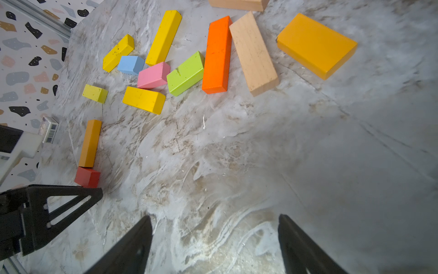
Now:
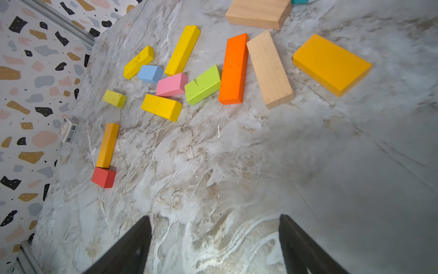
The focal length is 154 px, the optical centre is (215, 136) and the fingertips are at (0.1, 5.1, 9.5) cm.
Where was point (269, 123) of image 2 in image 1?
[255, 111]
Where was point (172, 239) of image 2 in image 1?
[160, 236]
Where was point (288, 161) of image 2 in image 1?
[275, 150]
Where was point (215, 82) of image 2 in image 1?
[198, 70]
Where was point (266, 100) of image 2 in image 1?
[250, 86]
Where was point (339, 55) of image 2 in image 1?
[324, 35]
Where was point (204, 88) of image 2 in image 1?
[187, 77]
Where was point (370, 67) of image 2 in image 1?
[355, 47]
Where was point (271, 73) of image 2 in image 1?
[255, 58]
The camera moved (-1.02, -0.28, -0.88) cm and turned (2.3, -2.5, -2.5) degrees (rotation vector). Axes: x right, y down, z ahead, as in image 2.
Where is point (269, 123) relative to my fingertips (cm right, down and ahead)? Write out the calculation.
Match in image 1: (255, 111)
Lens distortion: small
With the camera's turn undone = (255, 111) rotated by (-2.3, 2.5, 2.5) degrees = (263, 119)
Shift in x = 263 - 269 = -6 px, too small to triangulate
Depth ≈ 17.3 cm
Right of the camera = (x - centre x) × depth / focal length = (269 - 215) × 17.3 / 154 = 6.1 cm
Down from the camera = (y - centre y) × depth / focal length = (123 - 136) × 17.3 / 154 = -1.5 cm
Offset = (right, down, depth) - fingertips = (6.1, -1.5, 17.3) - (0.1, 5.1, 9.5) = (6.0, -6.6, 7.8) cm
Between the fingers? no
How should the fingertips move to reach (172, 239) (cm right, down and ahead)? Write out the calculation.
Match in image 1: (160, 236)
Lens distortion: small
With the camera's turn undone = (160, 236) rotated by (-2.3, 2.5, 2.5) degrees = (162, 241)
Shift in x = 162 - 172 = -10 px
Pixels from centre = 162 - 215 = -53 px
Depth = (focal length × move right - pixels from centre × move ahead) / shift = (154 × (-1.02) - (-53) × (-0.88)) / (-10) = (-157.08 - 46.64) / (-10) = -203.72 / (-10) = 20.4 cm
Right of the camera ≈ -5.8 cm
Down from the camera ≈ 12.8 cm
Offset = (right, down, depth) - fingertips = (-5.8, 12.8, 20.4) - (0.1, 5.1, 9.5) = (-5.9, 7.7, 10.9) cm
Between the fingers? no
